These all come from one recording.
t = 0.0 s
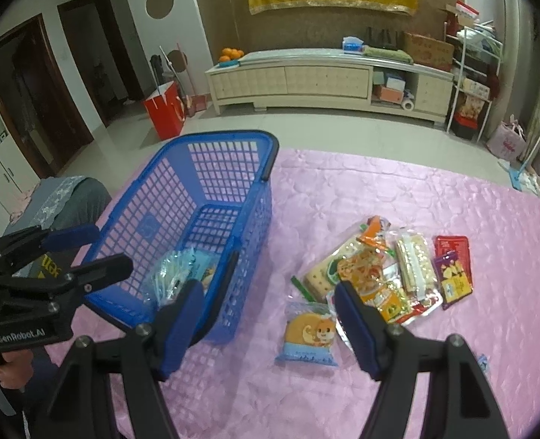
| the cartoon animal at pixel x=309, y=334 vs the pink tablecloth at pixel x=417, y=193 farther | the pink tablecloth |
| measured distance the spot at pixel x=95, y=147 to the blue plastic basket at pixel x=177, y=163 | 246.6 cm |
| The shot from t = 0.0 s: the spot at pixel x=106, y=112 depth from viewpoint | 254.6 cm |
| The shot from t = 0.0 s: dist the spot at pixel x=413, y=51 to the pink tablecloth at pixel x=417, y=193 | 130.8 cm |
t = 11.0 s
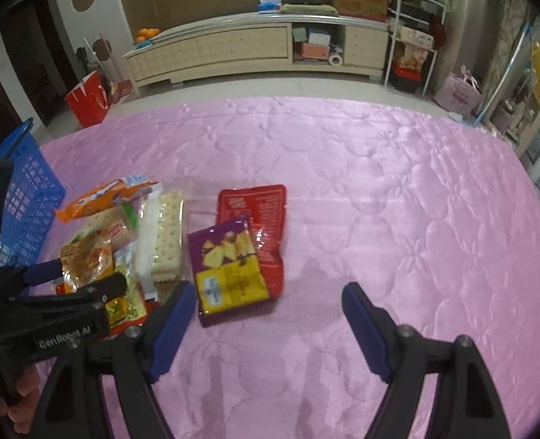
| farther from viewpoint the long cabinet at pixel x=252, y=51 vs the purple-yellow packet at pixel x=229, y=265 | the long cabinet |
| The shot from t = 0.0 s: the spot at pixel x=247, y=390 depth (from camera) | 19.9 cm |
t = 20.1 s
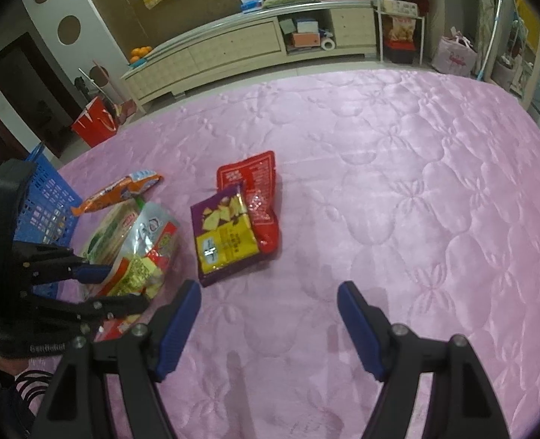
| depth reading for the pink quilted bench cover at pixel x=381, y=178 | 17.0 cm |
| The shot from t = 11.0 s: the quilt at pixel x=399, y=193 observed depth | 19.1 cm |
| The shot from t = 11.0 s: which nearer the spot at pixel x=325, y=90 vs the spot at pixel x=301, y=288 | the spot at pixel x=301, y=288 |
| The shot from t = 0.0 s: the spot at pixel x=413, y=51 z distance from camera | 91.3 cm |
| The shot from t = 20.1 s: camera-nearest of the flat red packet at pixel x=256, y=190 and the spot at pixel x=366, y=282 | the spot at pixel x=366, y=282 |
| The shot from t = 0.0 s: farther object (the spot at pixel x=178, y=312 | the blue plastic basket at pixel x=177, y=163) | the blue plastic basket at pixel x=177, y=163 |
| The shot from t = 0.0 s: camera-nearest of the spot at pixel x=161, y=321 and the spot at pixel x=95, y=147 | the spot at pixel x=161, y=321 |
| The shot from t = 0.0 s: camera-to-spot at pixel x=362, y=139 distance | 115.9 cm |
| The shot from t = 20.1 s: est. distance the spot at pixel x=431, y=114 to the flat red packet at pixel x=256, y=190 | 21.4 cm |
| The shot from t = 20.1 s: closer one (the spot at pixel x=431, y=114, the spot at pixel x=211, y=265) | the spot at pixel x=211, y=265 |
